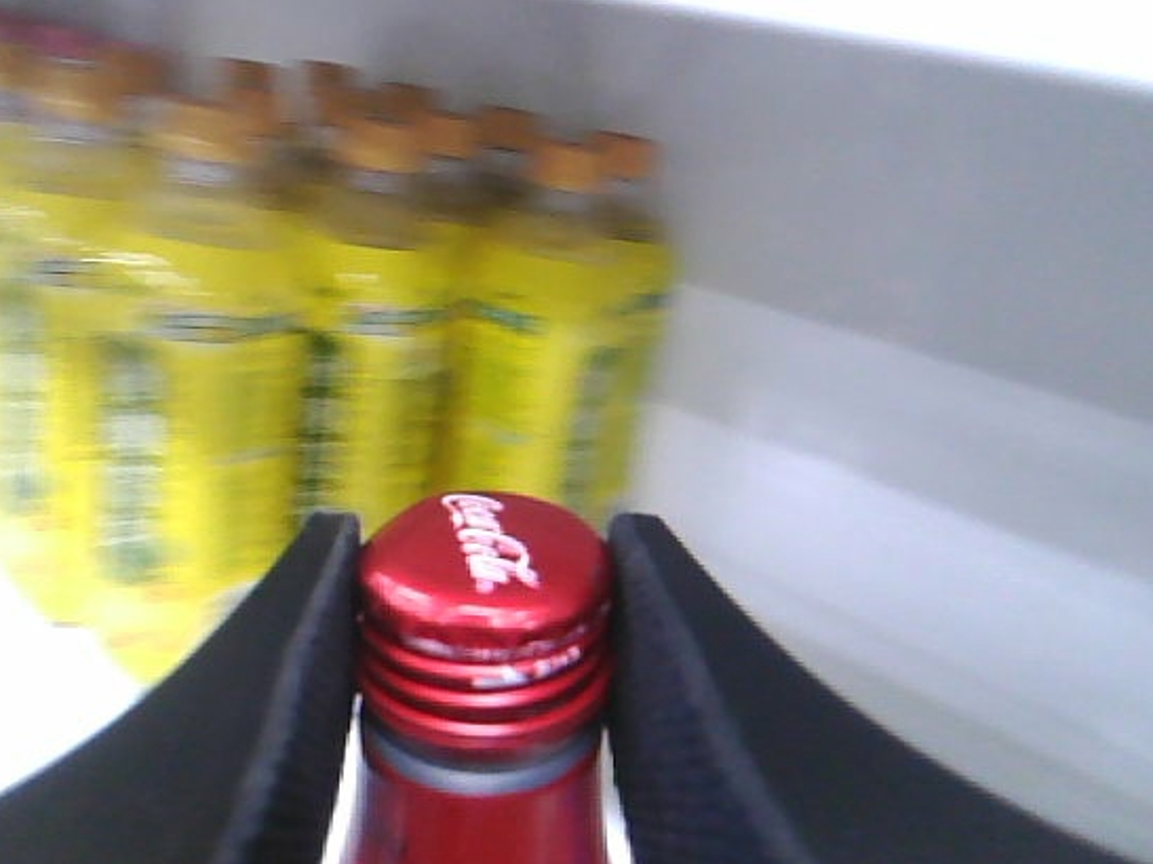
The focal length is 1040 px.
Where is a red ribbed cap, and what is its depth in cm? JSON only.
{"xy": [485, 588], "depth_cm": 10.2}
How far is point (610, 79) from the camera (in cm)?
53.2
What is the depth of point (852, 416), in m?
0.485
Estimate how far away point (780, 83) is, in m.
0.479
